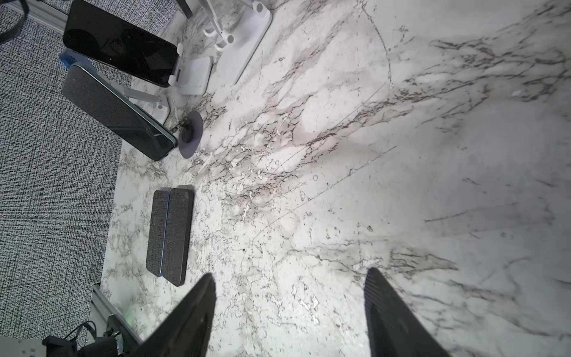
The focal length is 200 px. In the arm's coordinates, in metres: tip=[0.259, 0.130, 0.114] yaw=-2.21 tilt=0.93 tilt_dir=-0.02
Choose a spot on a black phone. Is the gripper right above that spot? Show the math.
Black phone: pixel (100, 36)
Spot straight below the gripper: (348, 257)
Gap right in the image ~ -0.304 m
Gap up in the image ~ 0.291 m
Image right, in the arm's axes = (cos(yaw), sin(yaw)) = (cos(-2.21), sin(-2.21)) = (-0.597, -0.803)
Image up, in the arm's axes = (-sin(yaw), cos(yaw)) = (0.803, -0.597)
Move = gap right * image right + gap up * image up = -0.304 * (-0.597, -0.803) + 0.291 * (0.803, -0.597) = (0.415, 0.070) m
New position = tip + move = (0.259, 0.130) + (0.415, 0.070) = (0.674, 0.200) m
Distance to move = sqrt(0.415**2 + 0.070**2) = 0.421 m
Lined up (within 0.02 m)? 0.421 >= 0.02, so no
